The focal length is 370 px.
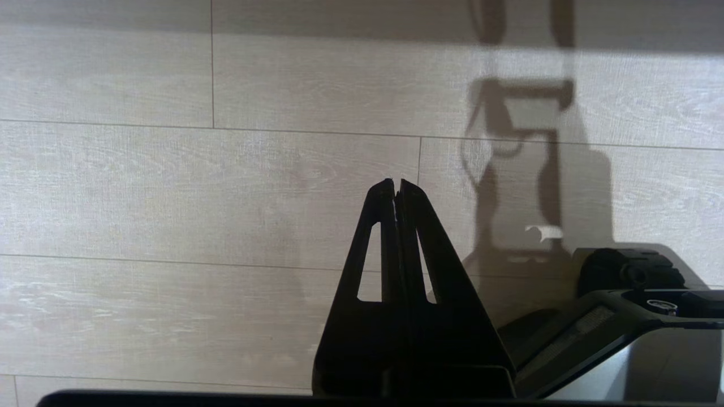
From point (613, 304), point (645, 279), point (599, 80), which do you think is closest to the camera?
point (613, 304)

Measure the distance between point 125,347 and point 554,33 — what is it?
76.9 centimetres

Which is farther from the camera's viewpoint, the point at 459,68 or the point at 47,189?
the point at 47,189

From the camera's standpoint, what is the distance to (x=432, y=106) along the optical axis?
496mm

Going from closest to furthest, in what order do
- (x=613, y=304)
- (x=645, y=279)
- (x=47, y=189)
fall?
(x=613, y=304) → (x=645, y=279) → (x=47, y=189)

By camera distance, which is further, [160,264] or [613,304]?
[160,264]

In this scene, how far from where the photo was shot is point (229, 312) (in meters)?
0.552

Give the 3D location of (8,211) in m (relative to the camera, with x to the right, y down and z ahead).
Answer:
(-0.519, 0.009, 0.533)

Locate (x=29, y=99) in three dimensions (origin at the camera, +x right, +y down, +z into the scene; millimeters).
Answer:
(-462, -147, 505)

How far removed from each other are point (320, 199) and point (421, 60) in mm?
230

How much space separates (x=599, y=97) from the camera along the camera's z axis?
0.489 metres

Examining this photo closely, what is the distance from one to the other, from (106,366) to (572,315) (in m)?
0.664

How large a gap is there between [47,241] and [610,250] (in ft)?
2.591

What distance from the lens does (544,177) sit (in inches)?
20.03

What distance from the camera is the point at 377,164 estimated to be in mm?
510

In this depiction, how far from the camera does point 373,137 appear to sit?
505 mm

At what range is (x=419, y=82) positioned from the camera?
1.611 feet

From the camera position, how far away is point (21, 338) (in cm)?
57.0

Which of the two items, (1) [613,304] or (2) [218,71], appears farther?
(2) [218,71]

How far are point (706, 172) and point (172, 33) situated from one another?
750mm

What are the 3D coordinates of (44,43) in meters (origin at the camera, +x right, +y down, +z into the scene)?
(-0.428, -0.219, 0.491)

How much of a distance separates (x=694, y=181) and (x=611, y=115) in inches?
6.02

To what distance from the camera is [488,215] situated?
52.0 cm
